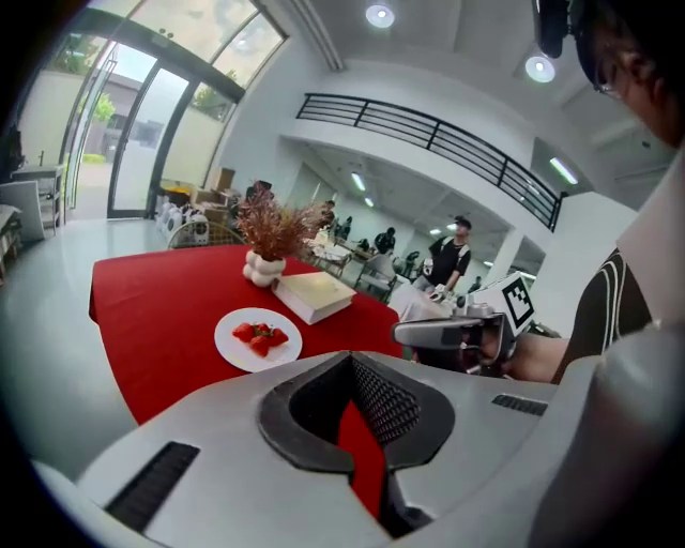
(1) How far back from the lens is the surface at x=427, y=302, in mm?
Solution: Close to 1383 millimetres.
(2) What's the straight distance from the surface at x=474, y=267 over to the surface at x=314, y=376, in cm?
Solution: Roughly 625.7 centimetres.
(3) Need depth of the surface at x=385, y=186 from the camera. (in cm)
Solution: 417.2 centimetres from the camera.
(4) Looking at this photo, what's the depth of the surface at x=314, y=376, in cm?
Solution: 7.2 centimetres or so.
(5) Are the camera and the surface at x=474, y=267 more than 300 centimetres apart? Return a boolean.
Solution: True
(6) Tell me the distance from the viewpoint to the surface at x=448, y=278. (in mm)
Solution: Maybe 1743 millimetres.
